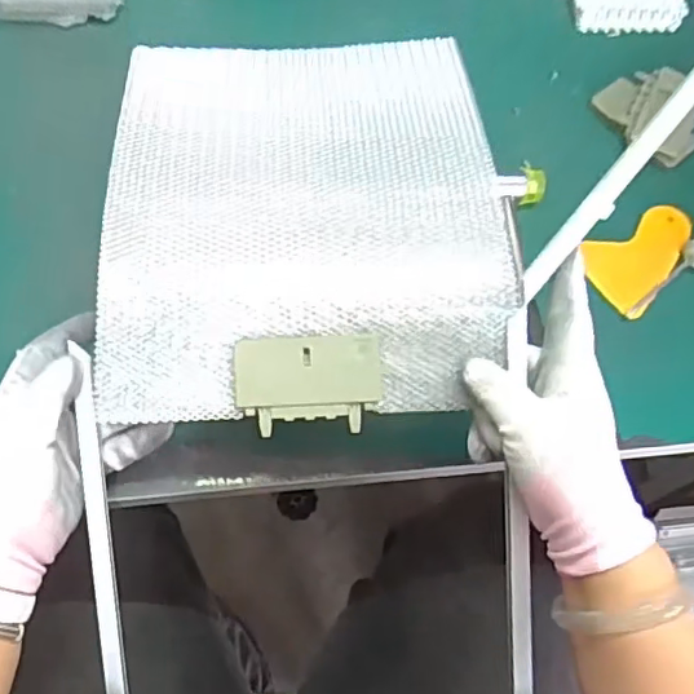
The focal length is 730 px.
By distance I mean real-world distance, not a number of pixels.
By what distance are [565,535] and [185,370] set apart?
23.3 centimetres

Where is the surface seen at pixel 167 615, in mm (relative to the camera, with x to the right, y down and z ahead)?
(-149, 223, 572)

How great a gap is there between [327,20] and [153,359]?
1.308ft

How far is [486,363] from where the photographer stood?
1.442 feet

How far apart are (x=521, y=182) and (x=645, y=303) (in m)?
0.13

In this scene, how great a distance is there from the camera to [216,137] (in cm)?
51.2

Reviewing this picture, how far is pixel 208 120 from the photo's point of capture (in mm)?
524

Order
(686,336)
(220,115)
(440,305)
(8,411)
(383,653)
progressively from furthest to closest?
(686,336), (383,653), (220,115), (440,305), (8,411)

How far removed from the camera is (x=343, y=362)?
43.3cm

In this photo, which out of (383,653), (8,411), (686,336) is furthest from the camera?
(686,336)

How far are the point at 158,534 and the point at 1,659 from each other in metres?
0.28

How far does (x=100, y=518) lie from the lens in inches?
16.75

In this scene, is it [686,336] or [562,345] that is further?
[686,336]

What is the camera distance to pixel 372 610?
2.059 feet

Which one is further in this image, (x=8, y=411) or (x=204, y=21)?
(x=204, y=21)

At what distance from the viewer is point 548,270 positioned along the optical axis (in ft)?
1.48

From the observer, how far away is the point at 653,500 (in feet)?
4.30

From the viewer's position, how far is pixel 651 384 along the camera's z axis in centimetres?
70.2

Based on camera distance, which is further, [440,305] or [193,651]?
[193,651]

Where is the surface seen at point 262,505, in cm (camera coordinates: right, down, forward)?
(-13.7, 26.0, 116.2)

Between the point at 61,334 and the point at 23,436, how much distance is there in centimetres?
7.2

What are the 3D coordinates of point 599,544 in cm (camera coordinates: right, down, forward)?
(13.1, 10.5, 39.0)

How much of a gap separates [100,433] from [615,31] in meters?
0.56
